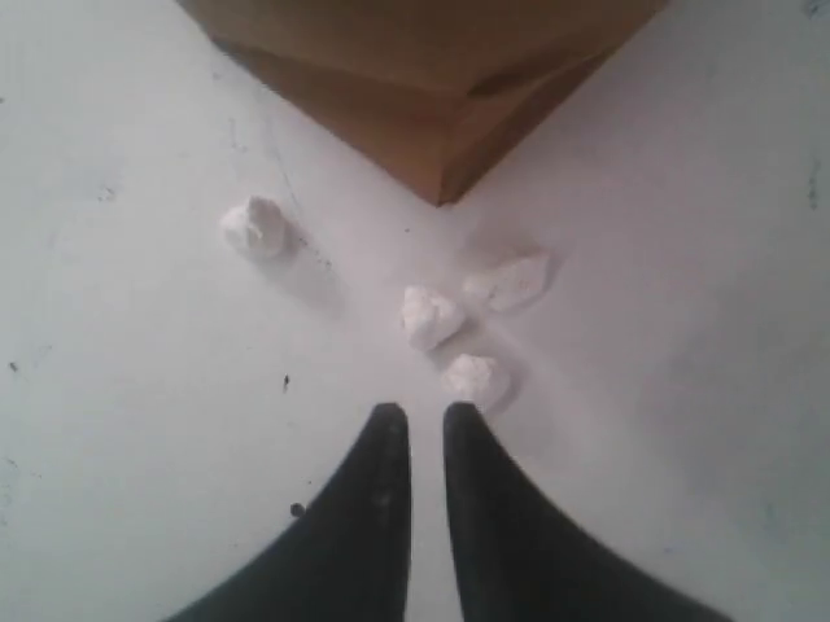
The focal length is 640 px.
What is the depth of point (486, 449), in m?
0.097
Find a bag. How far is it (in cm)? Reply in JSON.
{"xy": [431, 84], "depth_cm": 15.9}
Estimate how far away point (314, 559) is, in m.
0.071
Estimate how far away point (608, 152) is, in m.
0.229
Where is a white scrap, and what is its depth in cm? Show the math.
Pixel: (433, 318)
Edges: (413, 347), (440, 294)
Span in the image = √((440 − 413)² + (347 − 294)²) = 59 px
Physical span ≈ 2.1 cm
Depth = focal length × physical span ÷ span in the image = 640 × 2.1 ÷ 59 = 22.8 cm
